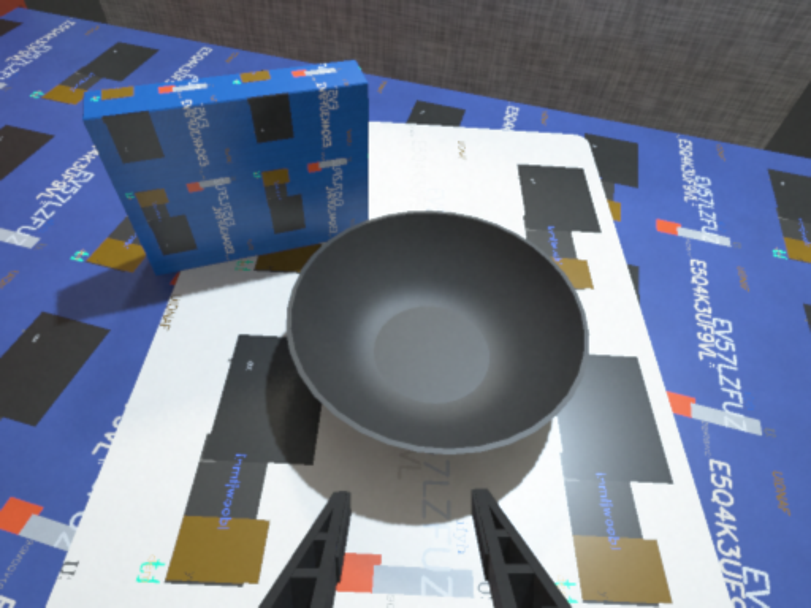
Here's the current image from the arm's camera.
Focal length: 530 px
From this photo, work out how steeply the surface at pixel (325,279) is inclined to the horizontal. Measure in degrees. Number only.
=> 57
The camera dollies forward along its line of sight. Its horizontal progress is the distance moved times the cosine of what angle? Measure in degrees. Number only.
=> 51
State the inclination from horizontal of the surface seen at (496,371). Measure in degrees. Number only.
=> 9
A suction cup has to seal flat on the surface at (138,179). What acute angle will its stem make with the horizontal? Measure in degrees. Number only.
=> 0
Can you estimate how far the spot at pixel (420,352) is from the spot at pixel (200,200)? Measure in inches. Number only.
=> 7
